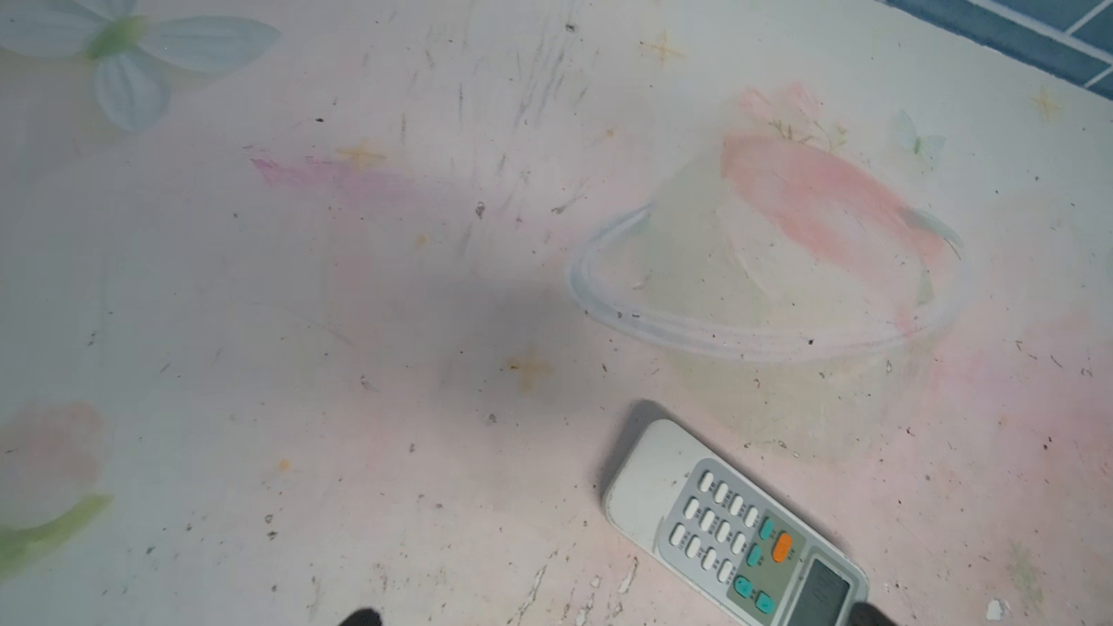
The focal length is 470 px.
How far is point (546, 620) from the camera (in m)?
0.21
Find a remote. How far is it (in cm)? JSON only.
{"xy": [689, 510], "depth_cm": 22.2}
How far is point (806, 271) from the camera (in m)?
0.29
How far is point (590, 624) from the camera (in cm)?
21.6
